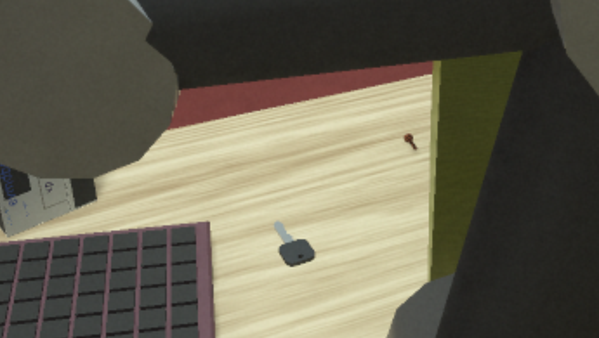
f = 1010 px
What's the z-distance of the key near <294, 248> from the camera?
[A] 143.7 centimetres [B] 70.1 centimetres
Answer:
[B]
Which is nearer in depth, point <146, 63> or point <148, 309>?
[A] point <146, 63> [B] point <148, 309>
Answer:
[A]
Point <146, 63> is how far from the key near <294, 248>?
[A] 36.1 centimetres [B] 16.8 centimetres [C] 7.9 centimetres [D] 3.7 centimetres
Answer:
[A]
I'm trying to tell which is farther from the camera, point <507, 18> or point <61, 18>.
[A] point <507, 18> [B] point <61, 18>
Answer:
[B]
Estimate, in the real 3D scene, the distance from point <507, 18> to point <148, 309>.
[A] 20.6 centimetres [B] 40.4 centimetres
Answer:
[B]
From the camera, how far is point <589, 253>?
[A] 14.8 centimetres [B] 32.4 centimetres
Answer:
[B]
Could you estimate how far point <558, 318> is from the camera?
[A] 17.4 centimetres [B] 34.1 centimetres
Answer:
[B]
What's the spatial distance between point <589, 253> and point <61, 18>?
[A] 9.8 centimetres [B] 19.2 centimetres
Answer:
[B]
